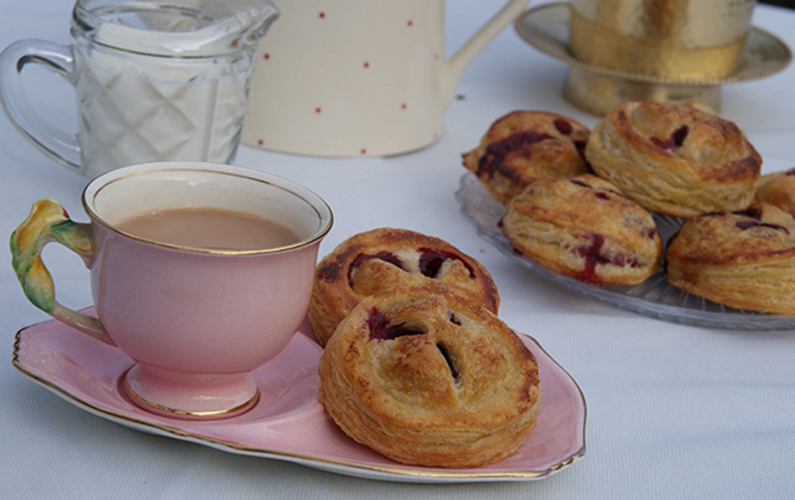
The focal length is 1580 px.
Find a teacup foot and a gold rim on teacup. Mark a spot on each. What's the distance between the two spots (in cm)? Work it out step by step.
Teacup foot: at (189, 392), depth ≈ 52.4 cm
Gold rim on teacup: at (210, 169), depth ≈ 55.3 cm
Gap in the image plane ≈ 7.6 cm
Depth gap = 55.3 - 52.4 = 2.9 cm
Total distance = √(gap in the image plane² + depth gap²) = √(7.6² + 2.9²) = 8.1 cm
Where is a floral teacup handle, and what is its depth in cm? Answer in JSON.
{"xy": [35, 269], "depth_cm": 51.2}
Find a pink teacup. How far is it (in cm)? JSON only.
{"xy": [183, 283], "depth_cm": 49.9}
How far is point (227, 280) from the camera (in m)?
0.50
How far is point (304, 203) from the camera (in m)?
0.54
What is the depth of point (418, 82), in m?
0.82
